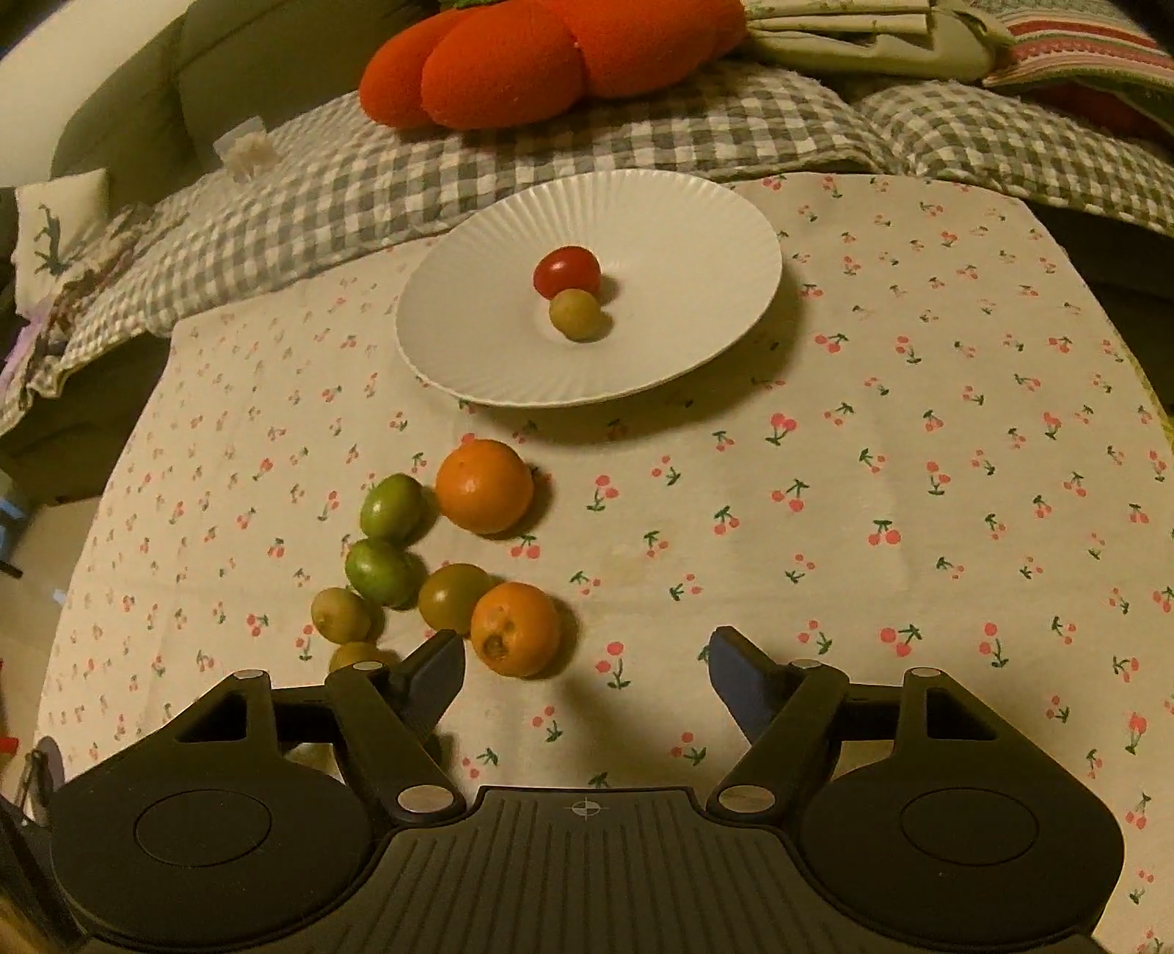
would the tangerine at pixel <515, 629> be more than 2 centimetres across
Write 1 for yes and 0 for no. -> 1
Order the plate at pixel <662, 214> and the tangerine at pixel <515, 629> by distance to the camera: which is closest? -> tangerine
